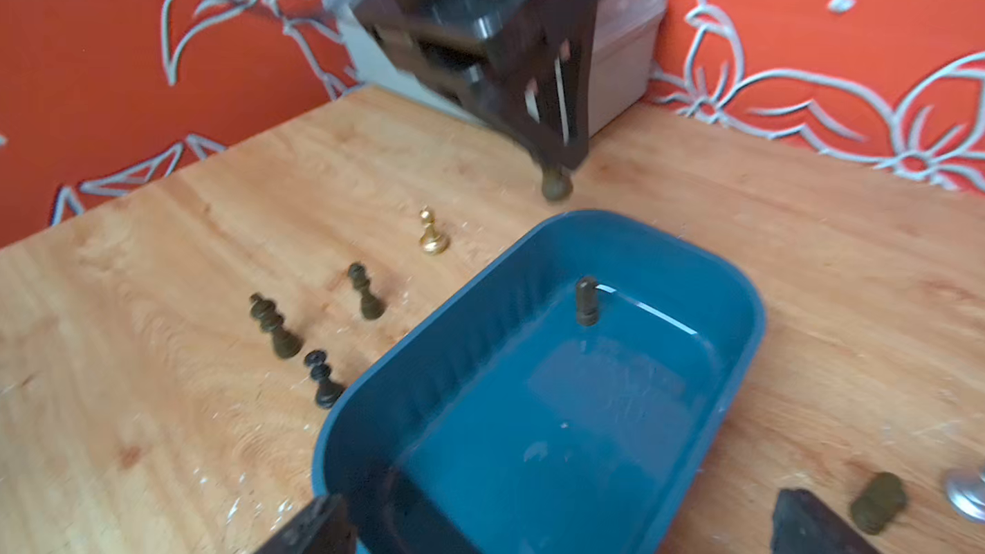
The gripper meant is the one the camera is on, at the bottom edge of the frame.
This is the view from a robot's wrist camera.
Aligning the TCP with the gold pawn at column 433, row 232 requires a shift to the left.
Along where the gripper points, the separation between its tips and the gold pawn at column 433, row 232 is 324 millimeters.
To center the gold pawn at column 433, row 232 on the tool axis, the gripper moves 120 millimeters to the left and 88 millimeters down.
